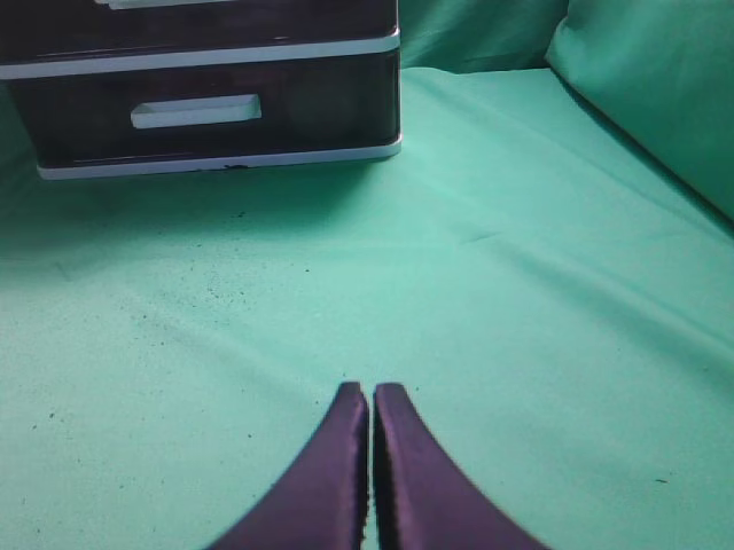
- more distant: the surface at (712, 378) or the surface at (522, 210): the surface at (522, 210)
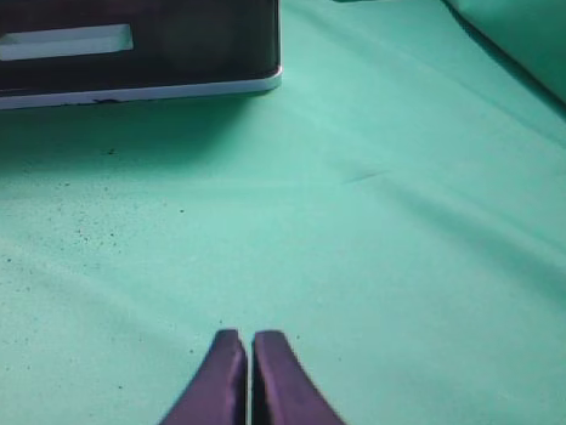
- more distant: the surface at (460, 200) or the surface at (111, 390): the surface at (460, 200)
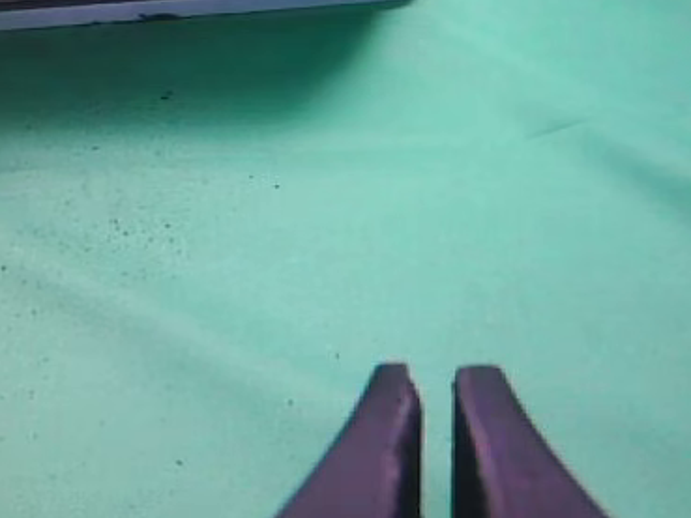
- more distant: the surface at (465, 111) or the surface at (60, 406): the surface at (465, 111)
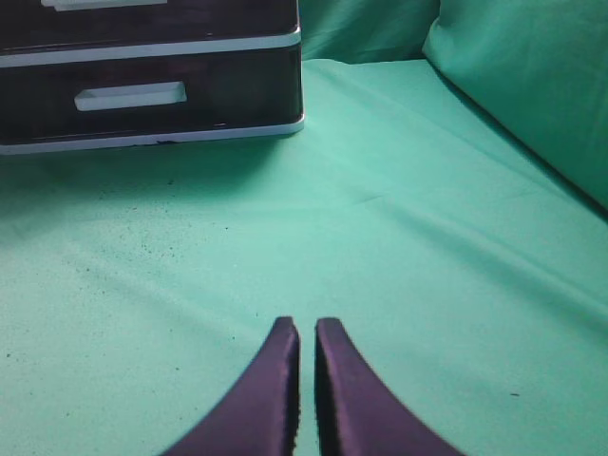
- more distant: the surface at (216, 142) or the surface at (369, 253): the surface at (216, 142)
